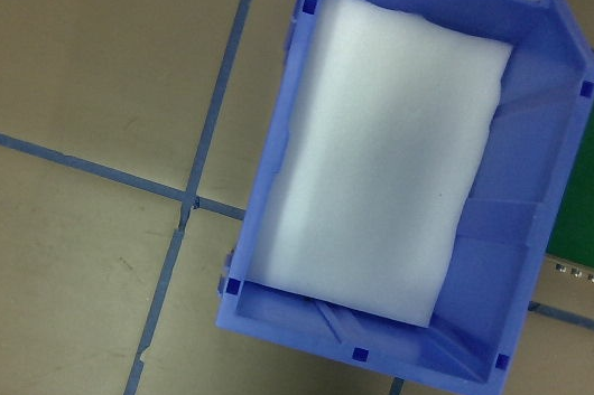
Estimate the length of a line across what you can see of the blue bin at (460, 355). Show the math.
Actual size ~ 19.7 cm
Edge pixels: (272, 123), (559, 203)
Apparent size = sqrt((559 - 272)**2 + (203 - 123)**2) = 298 px
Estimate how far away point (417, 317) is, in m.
0.444
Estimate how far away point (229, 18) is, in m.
0.462
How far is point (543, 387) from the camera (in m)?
0.487
